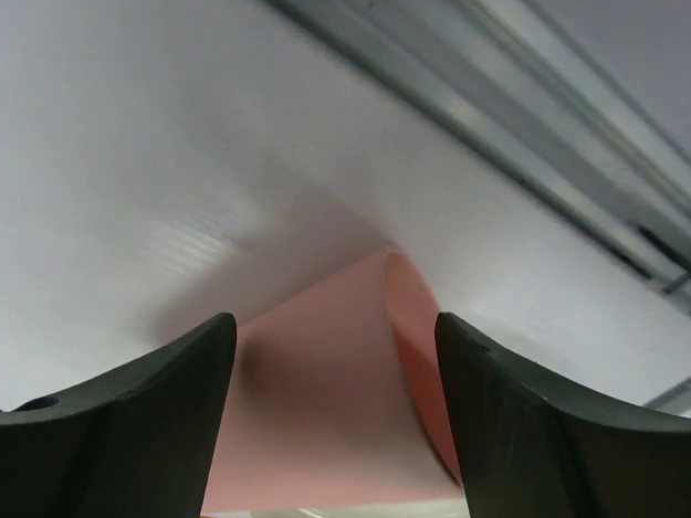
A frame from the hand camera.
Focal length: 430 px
Are the camera and point (579, 420) separated by more than 0.1 m? (Y/N) N.
Which is nearest the camera out of point (635, 346) and point (91, 401)? Reply in plain English. Of point (635, 346) and point (91, 401), the shallower in depth is point (91, 401).
So how far away from us is point (244, 75) in this picture? Reply in plain English. The distance between the lens and point (244, 75) is 0.132 m.
Measure how much further back point (258, 336) is relative to point (534, 453). Reply in plain English. Depth-wise, point (258, 336) exceeds point (534, 453) by 0.079 m.
What is the depth value of point (132, 471)? Reply in plain English. The camera's distance to point (132, 471) comes out to 0.074 m.
Can you estimate how far point (91, 401) is from point (244, 75)? Reply in plain English. The vector from point (244, 75) to point (91, 401) has a length of 0.101 m.
Point (258, 336) to point (579, 420), how far? Reply in plain English. A straight line from point (258, 336) to point (579, 420) would be 0.111 m long.
